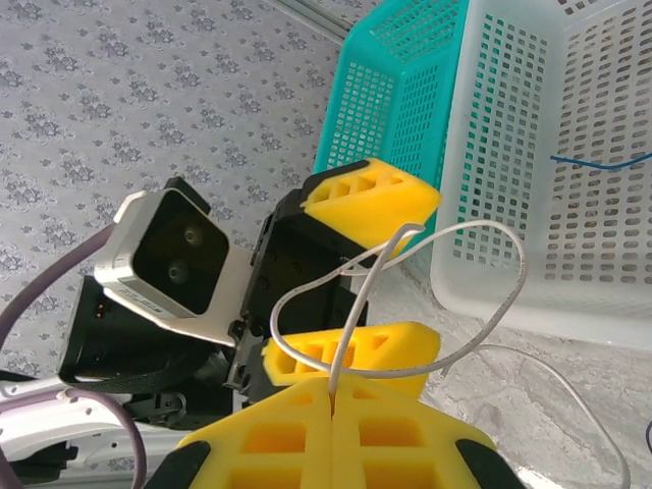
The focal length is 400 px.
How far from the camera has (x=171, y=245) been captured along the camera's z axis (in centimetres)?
16.0

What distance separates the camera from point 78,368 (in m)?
0.202

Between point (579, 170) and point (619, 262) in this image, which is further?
point (579, 170)

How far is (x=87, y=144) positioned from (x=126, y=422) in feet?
1.866

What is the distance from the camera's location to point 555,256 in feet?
1.203

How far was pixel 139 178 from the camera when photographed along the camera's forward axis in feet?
2.396

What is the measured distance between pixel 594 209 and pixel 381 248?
25.6 centimetres

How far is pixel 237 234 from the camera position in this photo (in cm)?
83.2

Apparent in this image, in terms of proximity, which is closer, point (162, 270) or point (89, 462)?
point (162, 270)

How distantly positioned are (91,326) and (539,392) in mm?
359

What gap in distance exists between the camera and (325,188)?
0.195 metres

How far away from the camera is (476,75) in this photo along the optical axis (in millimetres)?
381

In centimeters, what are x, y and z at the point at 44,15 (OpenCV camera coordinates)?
(-46.3, -37.5, 64.5)

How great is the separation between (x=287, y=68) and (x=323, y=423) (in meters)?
0.896

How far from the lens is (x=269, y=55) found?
83.7 centimetres

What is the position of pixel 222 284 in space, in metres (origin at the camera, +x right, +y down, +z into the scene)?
(-0.049, 0.018, 0.185)

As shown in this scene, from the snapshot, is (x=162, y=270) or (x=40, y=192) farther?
(x=40, y=192)

